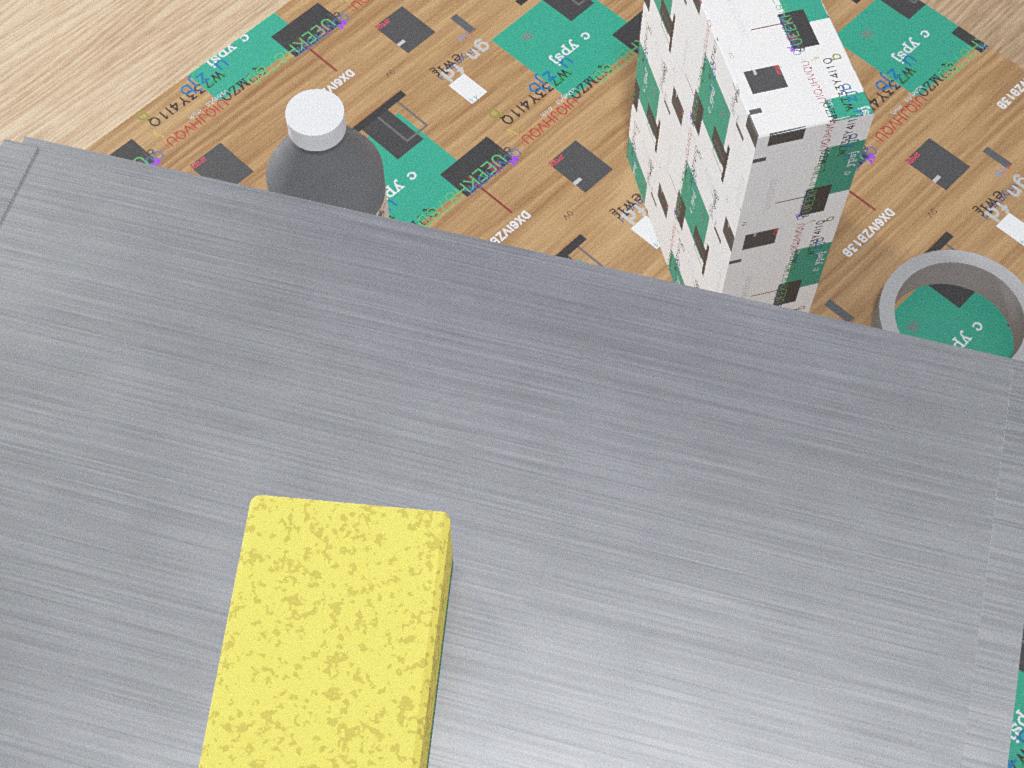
1. Please compute the straight-line distance between the point at [493, 4] and the box near [745, 142]. Report lengths in cm. A rough figure will do.
36 centimetres
2. The point at [1013, 301] and the box near [745, 142]: which of them is farther from the lens?
The point at [1013, 301]
3. Does the point at [142, 419] sit beyond the 100 centimetres mark from the camera? Yes or no?
No
4. Depth to the point at [437, 477], please. Report lengths in cm. A rough figure will do.
52 centimetres
5. Distance of the point at [417, 81] from the lens? Report lengths in cm. A rough figure will do.
102 centimetres
6. the point at [756, 33] further than 200 centimetres from cam
Yes or no?
No
